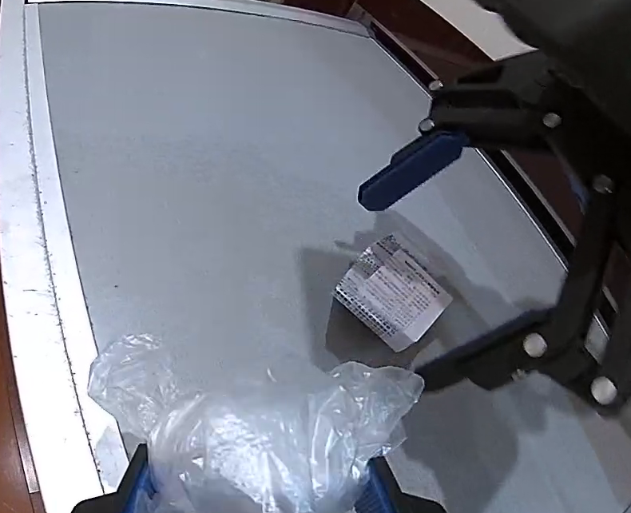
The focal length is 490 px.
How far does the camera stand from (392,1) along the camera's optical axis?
476 mm

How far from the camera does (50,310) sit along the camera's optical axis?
14.5cm

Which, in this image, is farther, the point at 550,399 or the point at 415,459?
the point at 550,399

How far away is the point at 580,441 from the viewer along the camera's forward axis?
24.2cm

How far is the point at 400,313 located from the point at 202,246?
9.1cm

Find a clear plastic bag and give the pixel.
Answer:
[254, 438]

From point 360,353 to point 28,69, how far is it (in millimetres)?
256

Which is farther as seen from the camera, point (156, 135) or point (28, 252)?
point (156, 135)

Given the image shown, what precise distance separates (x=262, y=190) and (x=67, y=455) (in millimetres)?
172

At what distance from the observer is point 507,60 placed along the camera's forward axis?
7.69 inches

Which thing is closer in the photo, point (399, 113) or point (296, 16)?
point (399, 113)

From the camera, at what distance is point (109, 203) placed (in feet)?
0.688

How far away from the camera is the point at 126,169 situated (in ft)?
0.750

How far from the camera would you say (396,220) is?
0.292m

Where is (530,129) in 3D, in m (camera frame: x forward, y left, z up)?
(0.177, -0.085, 0.053)

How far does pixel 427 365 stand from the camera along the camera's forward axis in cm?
16.4

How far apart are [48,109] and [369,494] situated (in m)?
0.249

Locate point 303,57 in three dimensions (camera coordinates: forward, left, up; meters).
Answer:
(0.404, 0.007, 0.174)
